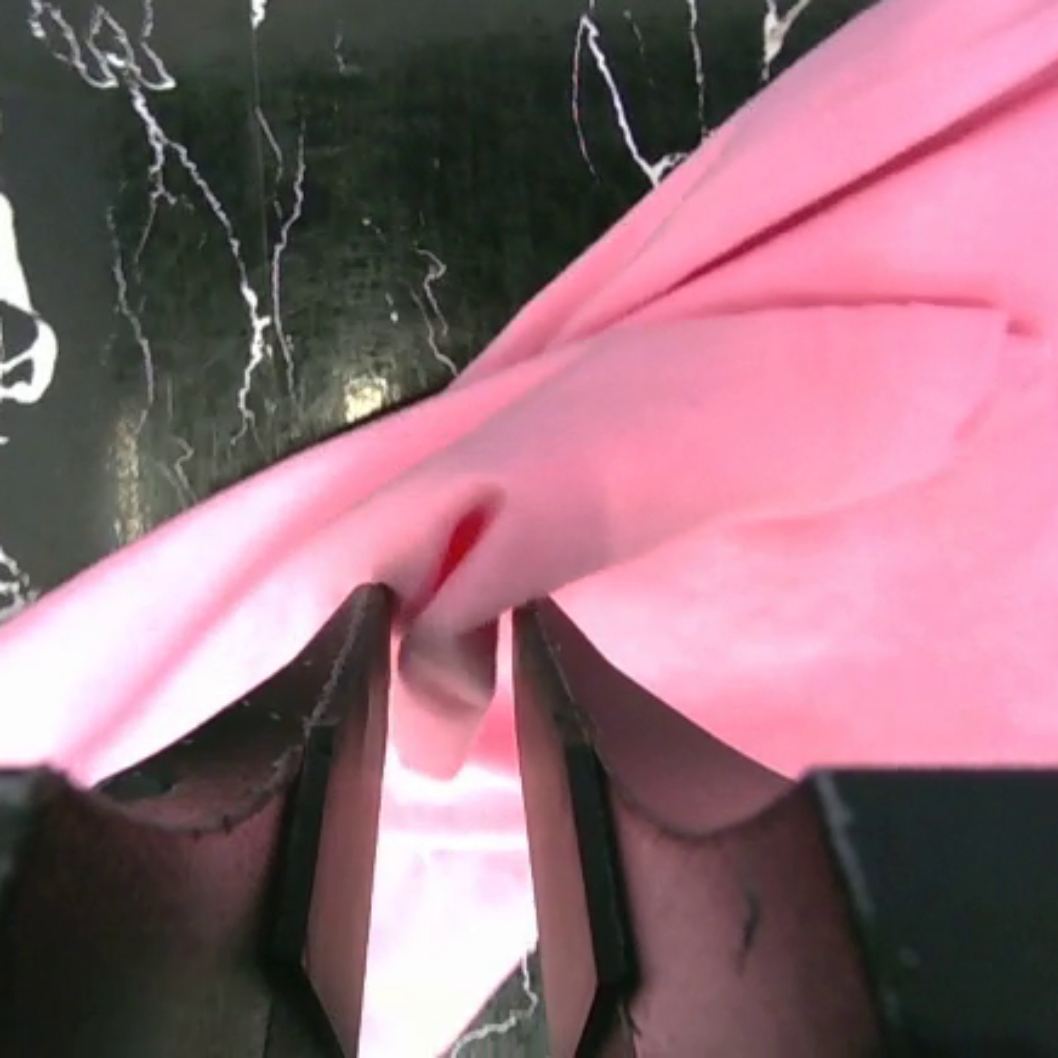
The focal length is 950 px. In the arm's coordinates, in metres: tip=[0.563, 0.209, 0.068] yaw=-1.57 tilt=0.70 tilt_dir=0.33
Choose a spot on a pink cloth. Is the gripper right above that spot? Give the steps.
Pink cloth: pixel (855, 440)
Going straight down, the gripper lands at: (466, 587)
Offset right in the picture ~ 0.061 m
Offset up in the picture ~ 0.025 m
Picture right, in the arm's axes = (cos(yaw), sin(yaw)) = (cos(-1.57), sin(-1.57)) = (0.001, -1.000)
Picture up, in the arm's axes = (-sin(yaw), cos(yaw)) = (1.000, 0.001)
Move = offset right * picture right + offset up * picture up = 0.061 * (0.001, -1.000) + 0.025 * (1.000, 0.001) = (0.025, -0.061) m
New position = tip + move = (0.563, 0.209) + (0.025, -0.061) = (0.588, 0.148) m
Distance to move = sqrt(0.025**2 + (-0.061)**2) = 0.066 m
Lined up (within 0.02 m)? 0.066 >= 0.02, so no
